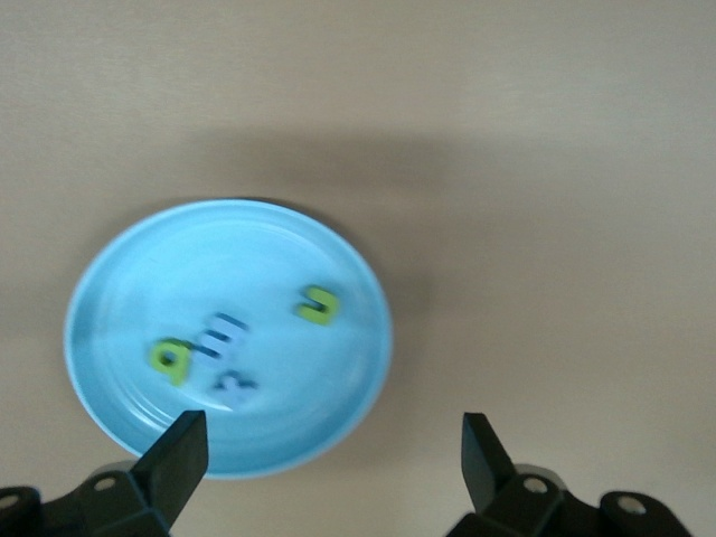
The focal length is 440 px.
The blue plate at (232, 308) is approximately 19.9 centimeters in width.
